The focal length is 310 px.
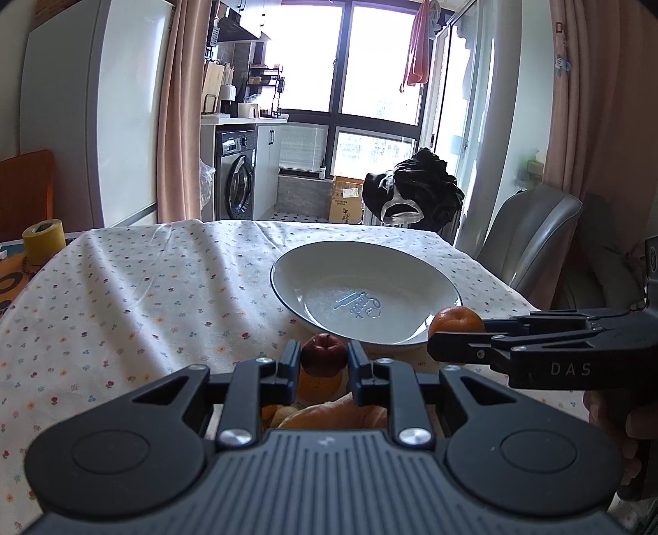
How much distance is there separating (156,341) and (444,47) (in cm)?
246.3

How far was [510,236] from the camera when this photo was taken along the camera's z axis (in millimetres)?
1104

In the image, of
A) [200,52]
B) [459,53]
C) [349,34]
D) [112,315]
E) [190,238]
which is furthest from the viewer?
[349,34]

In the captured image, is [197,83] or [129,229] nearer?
[129,229]

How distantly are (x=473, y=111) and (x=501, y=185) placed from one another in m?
0.477

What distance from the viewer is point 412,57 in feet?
5.508

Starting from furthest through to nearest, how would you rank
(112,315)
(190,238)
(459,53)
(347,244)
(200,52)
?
(459,53)
(200,52)
(190,238)
(347,244)
(112,315)

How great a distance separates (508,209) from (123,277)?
133.1 cm

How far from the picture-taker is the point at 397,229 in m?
0.609

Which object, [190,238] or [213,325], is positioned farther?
[190,238]

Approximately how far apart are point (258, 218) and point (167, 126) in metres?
1.444

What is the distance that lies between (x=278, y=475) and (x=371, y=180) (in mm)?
1296

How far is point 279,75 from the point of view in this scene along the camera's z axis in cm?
231.8

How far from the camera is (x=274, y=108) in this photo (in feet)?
8.053

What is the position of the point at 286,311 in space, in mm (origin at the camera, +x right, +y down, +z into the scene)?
(-41, 39, 320)

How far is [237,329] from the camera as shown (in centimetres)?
27.6

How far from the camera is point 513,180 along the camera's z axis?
3.806 ft

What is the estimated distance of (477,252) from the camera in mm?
1311

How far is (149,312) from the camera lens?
28.0 cm

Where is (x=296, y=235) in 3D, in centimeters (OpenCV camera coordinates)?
(-4.8, -6.5, 51.1)

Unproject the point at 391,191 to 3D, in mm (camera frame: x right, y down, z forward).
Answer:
(282, -351, 1243)

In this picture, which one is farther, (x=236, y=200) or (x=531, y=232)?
(x=236, y=200)

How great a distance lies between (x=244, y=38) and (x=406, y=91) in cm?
142.0
